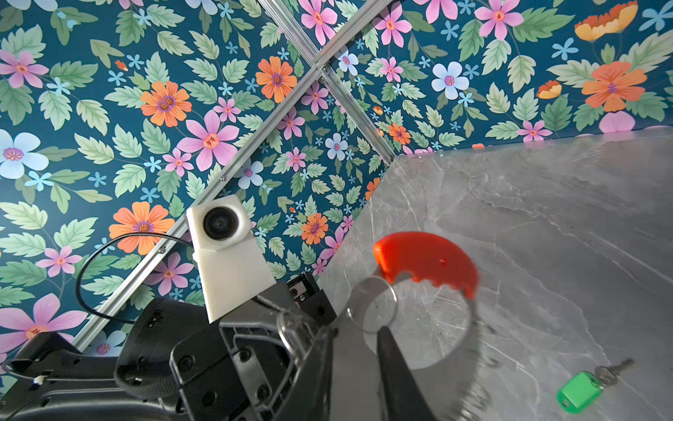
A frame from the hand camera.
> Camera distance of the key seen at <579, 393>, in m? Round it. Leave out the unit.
0.27
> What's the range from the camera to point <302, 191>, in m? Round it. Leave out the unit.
0.77
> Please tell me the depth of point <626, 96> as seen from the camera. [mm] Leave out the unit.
376
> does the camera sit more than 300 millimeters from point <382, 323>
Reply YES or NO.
YES
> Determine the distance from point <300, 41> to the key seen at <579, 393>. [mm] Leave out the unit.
880
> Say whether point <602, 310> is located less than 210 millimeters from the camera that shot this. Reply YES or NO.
NO
